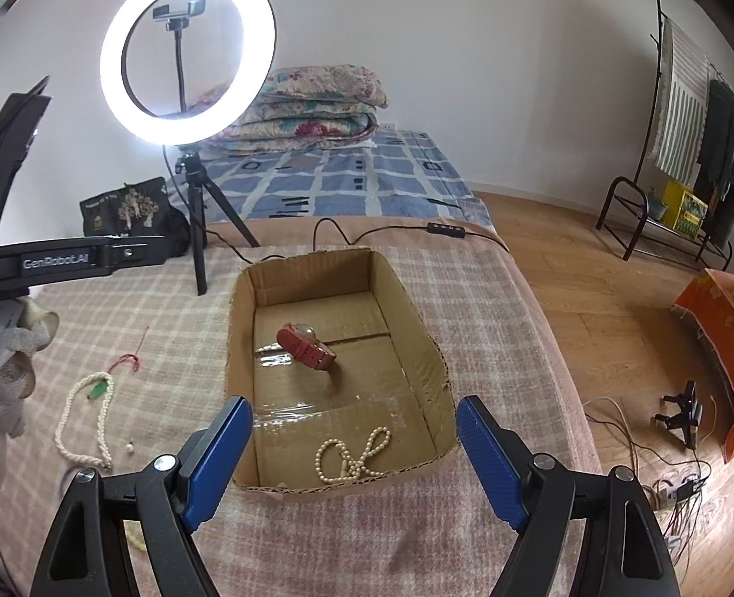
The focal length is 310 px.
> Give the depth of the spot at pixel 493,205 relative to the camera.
147.2 centimetres.
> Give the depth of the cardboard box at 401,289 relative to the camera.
31.7 centimetres.
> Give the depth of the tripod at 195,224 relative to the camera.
38.1 centimetres.
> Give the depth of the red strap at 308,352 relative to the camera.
29.2 centimetres.
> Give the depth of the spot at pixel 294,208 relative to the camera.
63.4 centimetres.
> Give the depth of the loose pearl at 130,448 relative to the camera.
21.6 centimetres.
